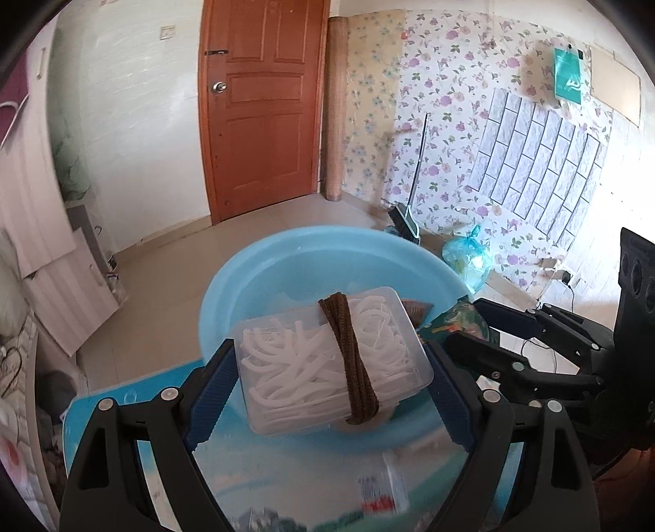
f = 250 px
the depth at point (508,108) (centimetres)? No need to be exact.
Approximately 77 centimetres.

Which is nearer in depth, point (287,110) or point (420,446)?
I'd say point (420,446).

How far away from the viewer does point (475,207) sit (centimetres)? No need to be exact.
About 117 centimetres.

